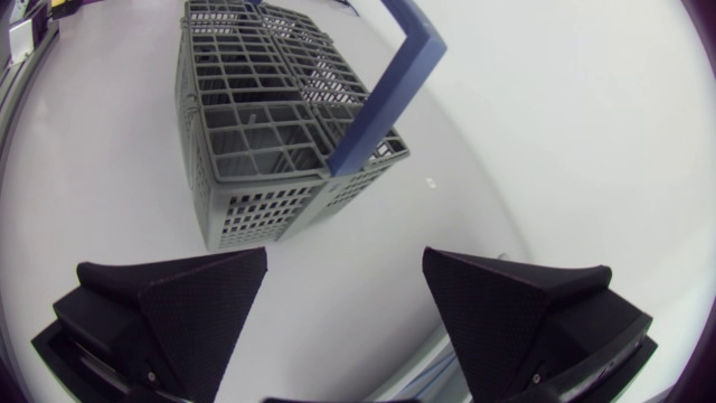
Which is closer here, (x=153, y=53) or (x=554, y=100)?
(x=153, y=53)

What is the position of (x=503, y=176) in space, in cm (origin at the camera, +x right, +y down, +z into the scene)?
(39.5, -3.1, 55.8)

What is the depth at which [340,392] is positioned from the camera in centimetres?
17.5

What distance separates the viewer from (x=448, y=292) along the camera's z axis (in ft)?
0.26

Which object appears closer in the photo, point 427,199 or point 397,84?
point 397,84

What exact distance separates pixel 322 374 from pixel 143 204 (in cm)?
21.7

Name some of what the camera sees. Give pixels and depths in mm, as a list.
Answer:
- basket [270, 112]: 141 mm

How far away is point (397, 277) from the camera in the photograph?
27.8 cm

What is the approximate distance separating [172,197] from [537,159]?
681 millimetres

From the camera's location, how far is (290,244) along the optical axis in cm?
23.3

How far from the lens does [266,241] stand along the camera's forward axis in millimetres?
217

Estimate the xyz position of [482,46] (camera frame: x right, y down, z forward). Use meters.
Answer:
(0.351, -0.370, 0.520)

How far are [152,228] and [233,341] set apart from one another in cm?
16.0

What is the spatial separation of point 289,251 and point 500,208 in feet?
1.72

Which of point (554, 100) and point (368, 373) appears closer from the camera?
point (368, 373)

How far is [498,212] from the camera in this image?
520 millimetres

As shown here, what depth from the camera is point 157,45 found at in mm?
256

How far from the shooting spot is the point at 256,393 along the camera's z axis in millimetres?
144
